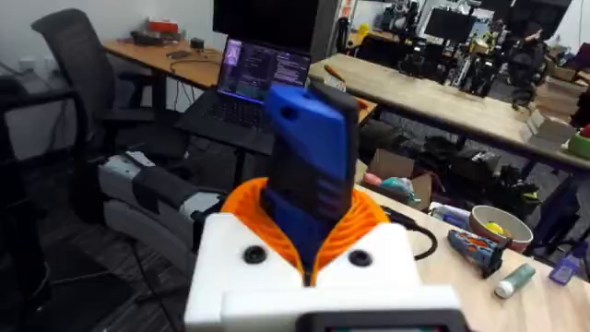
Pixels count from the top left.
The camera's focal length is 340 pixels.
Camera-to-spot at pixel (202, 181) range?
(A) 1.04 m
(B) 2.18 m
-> B
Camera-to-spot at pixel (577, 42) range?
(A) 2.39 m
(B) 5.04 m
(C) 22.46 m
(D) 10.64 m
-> B
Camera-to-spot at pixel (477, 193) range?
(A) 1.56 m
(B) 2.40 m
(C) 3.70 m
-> B
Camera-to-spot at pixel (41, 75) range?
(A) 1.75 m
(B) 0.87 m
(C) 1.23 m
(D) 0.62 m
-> A
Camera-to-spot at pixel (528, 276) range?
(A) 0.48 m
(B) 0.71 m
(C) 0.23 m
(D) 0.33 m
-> B
